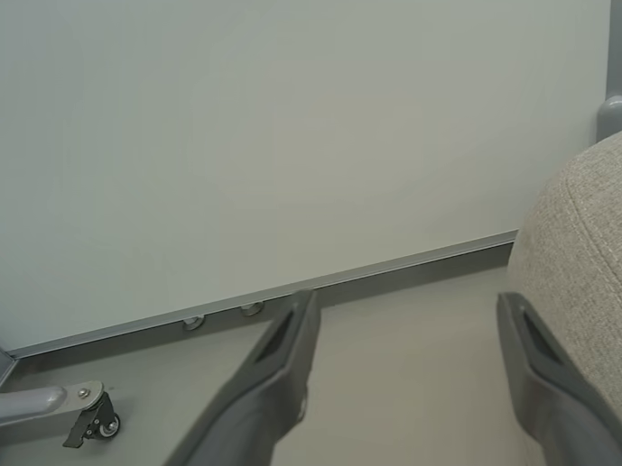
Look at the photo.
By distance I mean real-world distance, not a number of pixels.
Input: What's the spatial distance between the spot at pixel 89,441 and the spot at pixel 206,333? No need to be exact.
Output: 213 millimeters.
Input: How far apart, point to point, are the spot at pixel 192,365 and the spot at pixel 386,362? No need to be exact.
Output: 312 millimeters.
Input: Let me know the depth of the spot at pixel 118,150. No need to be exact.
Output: 546 millimeters.
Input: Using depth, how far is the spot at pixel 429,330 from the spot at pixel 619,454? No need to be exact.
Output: 543 millimeters.
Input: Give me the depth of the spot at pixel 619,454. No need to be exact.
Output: 56 millimeters.
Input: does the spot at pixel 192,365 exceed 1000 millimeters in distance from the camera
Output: No.
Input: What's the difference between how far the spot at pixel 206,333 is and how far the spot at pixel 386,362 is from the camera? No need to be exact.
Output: 185 millimeters.
